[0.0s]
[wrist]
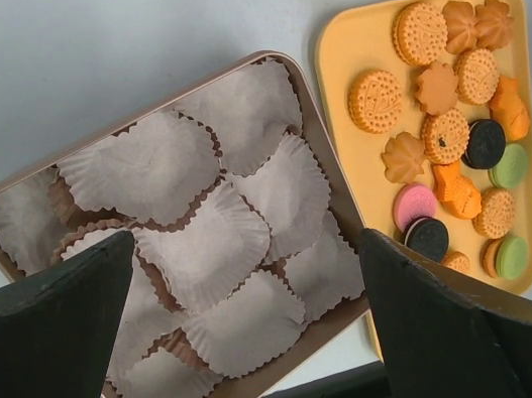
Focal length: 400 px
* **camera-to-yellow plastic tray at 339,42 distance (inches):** 11
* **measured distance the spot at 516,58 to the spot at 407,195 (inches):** 7
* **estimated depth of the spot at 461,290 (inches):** 3
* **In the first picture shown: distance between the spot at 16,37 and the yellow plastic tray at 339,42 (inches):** 8
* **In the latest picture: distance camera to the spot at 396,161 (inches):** 13
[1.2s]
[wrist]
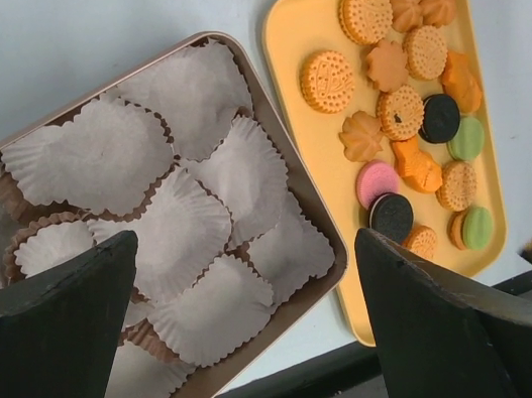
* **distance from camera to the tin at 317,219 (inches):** 11
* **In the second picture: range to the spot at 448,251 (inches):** 16
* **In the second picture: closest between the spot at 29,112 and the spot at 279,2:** spot at 29,112
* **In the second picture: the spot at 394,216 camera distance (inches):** 13
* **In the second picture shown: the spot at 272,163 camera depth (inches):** 11
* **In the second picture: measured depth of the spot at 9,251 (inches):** 8
